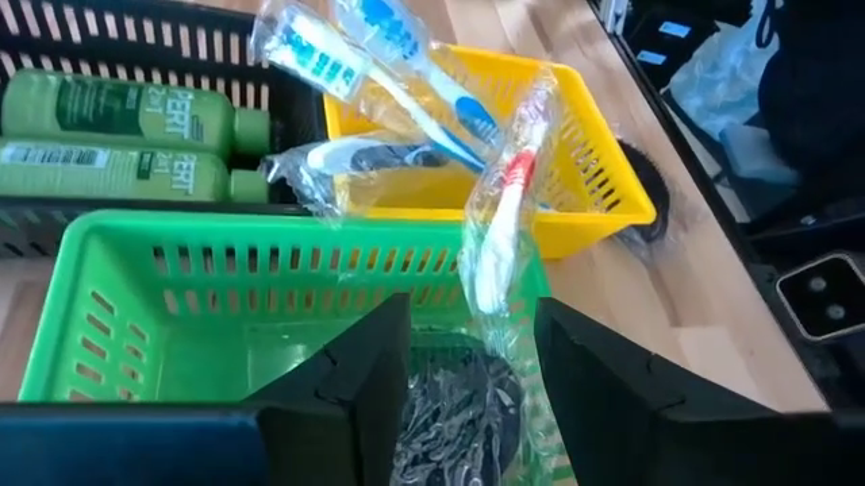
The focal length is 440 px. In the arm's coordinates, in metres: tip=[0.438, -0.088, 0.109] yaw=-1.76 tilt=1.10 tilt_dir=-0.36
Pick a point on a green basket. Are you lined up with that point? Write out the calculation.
Green basket: at (203, 296)
Where the gripper would land if lowered vertically: (428, 385)
Offset right in the picture ≈ -0.078 m
Offset up in the picture ≈ 0.034 m
Picture right, in the arm's axes = (cos(yaw), sin(yaw)) = (cos(-1.76), sin(-1.76)) = (-0.188, -0.982)
Picture up, in the arm's axes = (-sin(yaw), cos(yaw)) = (0.982, -0.188)
Move = offset right * picture right + offset up * picture up = -0.078 * (-0.188, -0.982) + 0.034 * (0.982, -0.188) = (0.048, 0.070) m
Goal = tip + move = (0.438, -0.088) + (0.048, 0.070) = (0.486, -0.018) m
Distance to move = sqrt(0.048^2 + 0.070^2) = 0.085 m
Lined up (within 0.02 m)? 0.085 >= 0.02, so no
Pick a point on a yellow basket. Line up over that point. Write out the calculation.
Yellow basket: at (595, 149)
Where the gripper would land if lowered vertically: (428, 385)
Offset right in the picture ≈ 0.092 m
Offset up in the picture ≈ 0.145 m
Picture right, in the arm's axes = (cos(yaw), sin(yaw)) = (cos(-1.76), sin(-1.76)) = (-0.188, -0.982)
Picture up, in the arm's axes = (-sin(yaw), cos(yaw)) = (0.982, -0.188)
Move = offset right * picture right + offset up * picture up = 0.092 * (-0.188, -0.982) + 0.145 * (0.982, -0.188) = (0.125, -0.118) m
Goal = tip + move = (0.438, -0.088) + (0.125, -0.118) = (0.563, -0.206) m
Distance to move = sqrt(0.125^2 + (-0.118)^2) = 0.172 m
Lined up before the move (within 0.02 m)? 0.172 >= 0.02, so no
